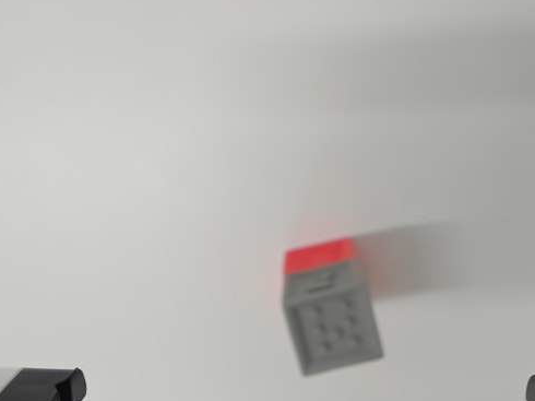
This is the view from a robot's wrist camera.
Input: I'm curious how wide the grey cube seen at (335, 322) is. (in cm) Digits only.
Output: 5.2
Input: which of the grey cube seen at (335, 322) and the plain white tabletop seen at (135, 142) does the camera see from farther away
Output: plain white tabletop
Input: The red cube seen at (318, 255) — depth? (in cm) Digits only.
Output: 41.9
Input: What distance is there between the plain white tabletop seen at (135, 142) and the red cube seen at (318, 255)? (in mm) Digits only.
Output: 162
